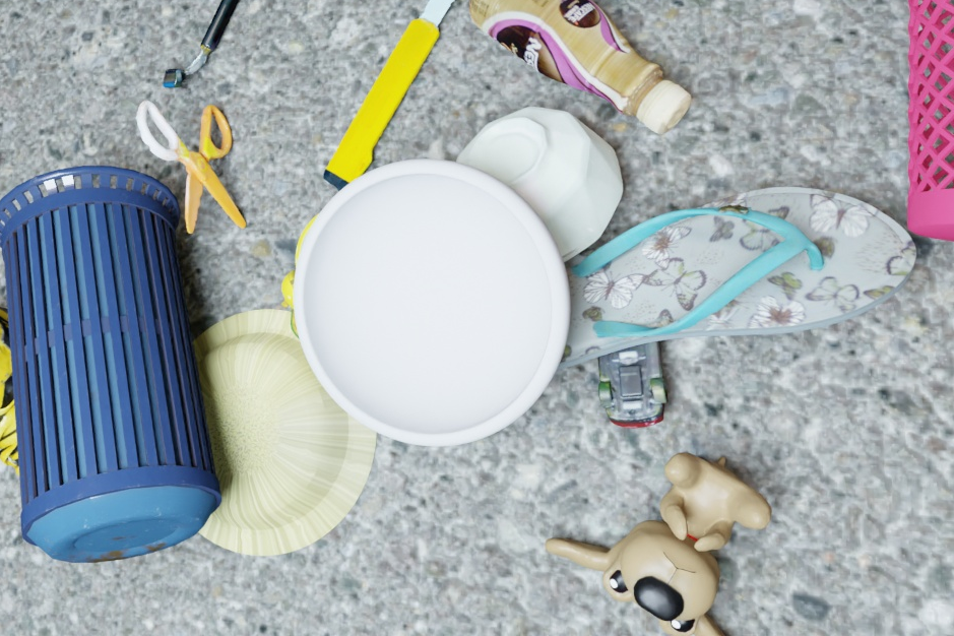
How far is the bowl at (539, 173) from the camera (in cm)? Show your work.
Opposite edges: (488, 123), (604, 230)
Actual size ≈ 10.5 cm
Apparent size = √((604 − 488)² + (230 − 123)²) = 158 px
Focal length ≈ 930 px
Depth = focal length × actual size ÷ apparent size = 930 × 10.5 ÷ 158 = 61.8 cm
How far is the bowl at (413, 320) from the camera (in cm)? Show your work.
Opposite edges: (429, 159), (429, 445)
Actual size ≈ 18.2 cm
Apparent size = 445 − 159 = 286 px
Depth = focal length × actual size ÷ apparent size = 930 × 18.2 ÷ 286 = 59.2 cm
